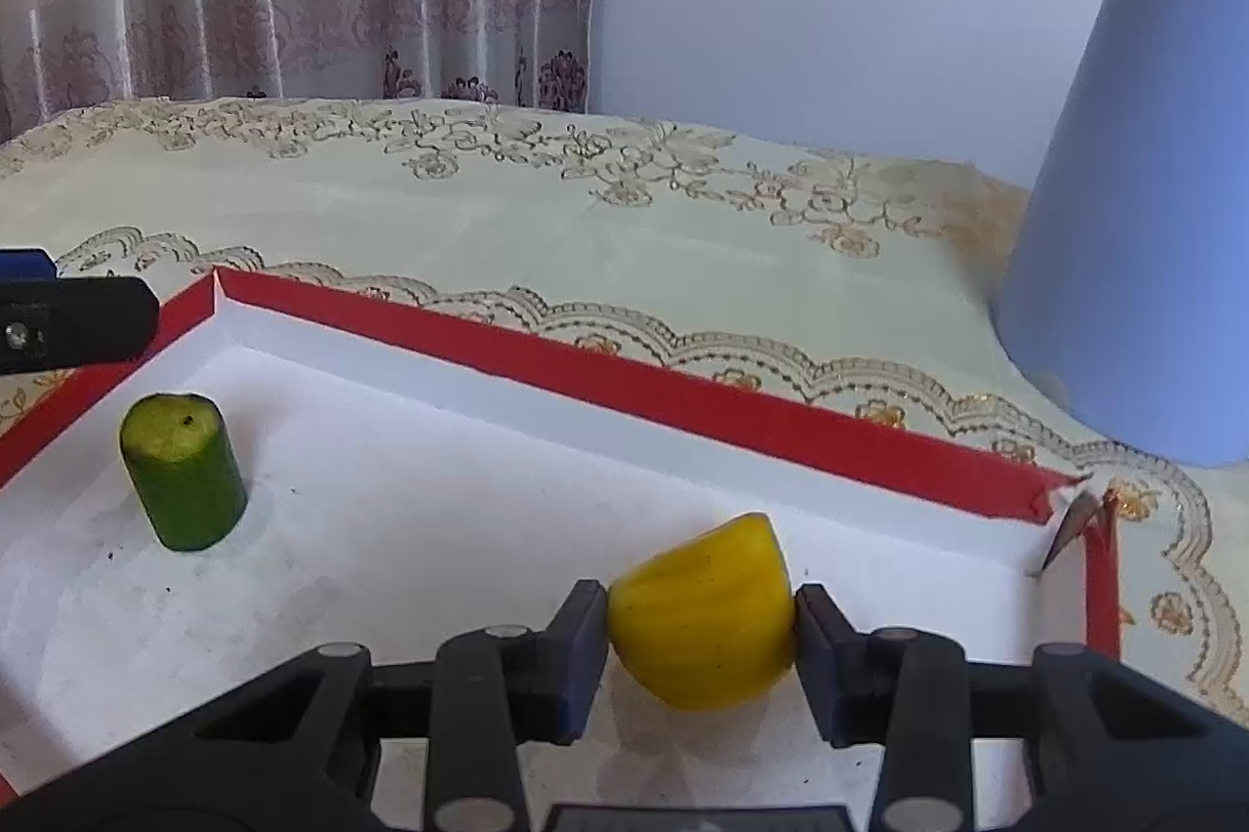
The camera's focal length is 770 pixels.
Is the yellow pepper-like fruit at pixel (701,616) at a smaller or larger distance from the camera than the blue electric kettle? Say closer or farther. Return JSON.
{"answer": "closer"}
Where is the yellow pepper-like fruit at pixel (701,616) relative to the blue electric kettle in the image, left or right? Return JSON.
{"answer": "left"}
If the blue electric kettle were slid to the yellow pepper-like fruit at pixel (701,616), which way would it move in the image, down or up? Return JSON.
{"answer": "down"}
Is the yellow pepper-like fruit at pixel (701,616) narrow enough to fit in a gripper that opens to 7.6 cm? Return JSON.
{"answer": true}
